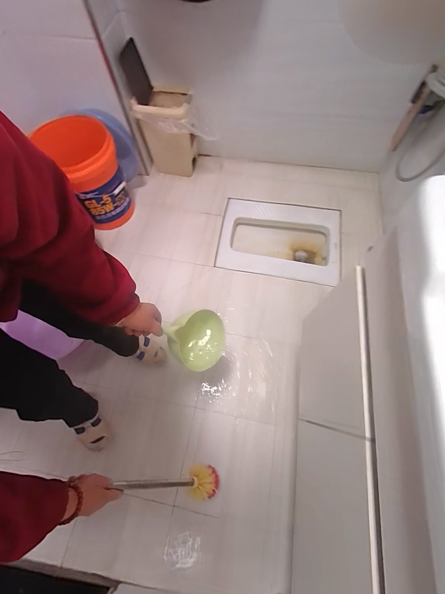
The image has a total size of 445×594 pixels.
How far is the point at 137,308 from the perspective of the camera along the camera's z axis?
18.52 inches

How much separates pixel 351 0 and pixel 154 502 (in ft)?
5.539

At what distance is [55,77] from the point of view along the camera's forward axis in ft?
3.455

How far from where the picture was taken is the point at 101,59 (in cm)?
92.5

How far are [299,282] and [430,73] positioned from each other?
84.5cm

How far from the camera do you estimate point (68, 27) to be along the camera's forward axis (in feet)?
2.870

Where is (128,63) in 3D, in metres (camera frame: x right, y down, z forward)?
(-0.405, -1.004, 1.057)

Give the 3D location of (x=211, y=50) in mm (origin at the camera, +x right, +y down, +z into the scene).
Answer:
(-46, -1028, 1025)

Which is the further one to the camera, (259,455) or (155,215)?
(155,215)

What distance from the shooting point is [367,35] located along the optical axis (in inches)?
31.57

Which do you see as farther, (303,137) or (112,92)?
(303,137)

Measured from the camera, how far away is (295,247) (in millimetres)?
1351

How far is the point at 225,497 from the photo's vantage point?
0.835m

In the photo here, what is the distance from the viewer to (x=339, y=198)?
1281 millimetres

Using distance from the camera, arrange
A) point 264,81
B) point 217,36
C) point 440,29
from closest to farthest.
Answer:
point 440,29
point 217,36
point 264,81

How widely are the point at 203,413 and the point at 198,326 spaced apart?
40.3 cm

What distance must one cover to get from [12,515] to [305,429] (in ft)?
2.721

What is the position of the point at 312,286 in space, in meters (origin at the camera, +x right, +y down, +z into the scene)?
(0.406, -0.048, 1.106)

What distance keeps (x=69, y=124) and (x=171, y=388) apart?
1.151m

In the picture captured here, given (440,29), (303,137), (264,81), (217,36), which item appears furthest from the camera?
(303,137)

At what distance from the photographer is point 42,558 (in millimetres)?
754

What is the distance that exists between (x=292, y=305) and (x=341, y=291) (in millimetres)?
216

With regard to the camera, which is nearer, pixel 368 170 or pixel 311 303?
pixel 311 303
